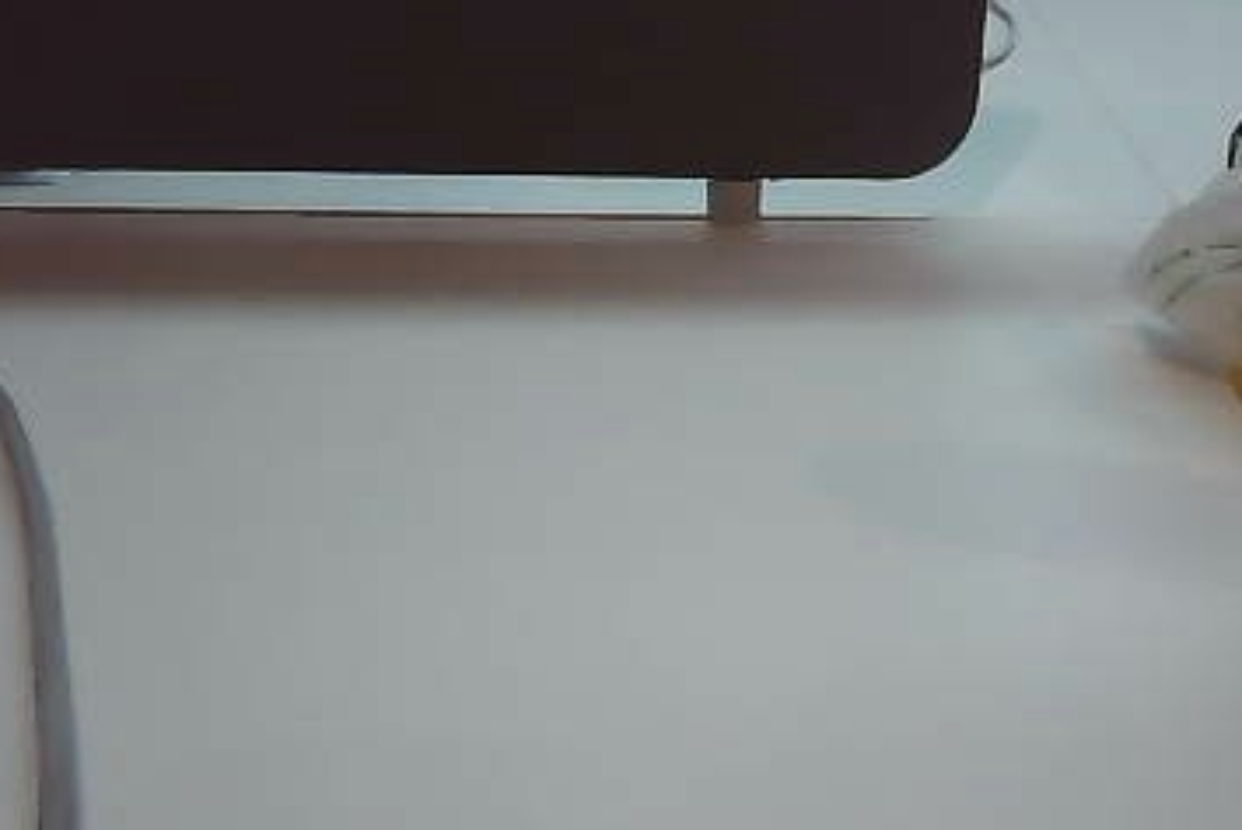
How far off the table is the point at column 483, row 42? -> Roughly 7.8 cm.
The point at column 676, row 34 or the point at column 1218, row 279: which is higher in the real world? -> The point at column 676, row 34.
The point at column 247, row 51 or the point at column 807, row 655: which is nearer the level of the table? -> The point at column 807, row 655.
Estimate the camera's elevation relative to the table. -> Roughly 22.5 cm.
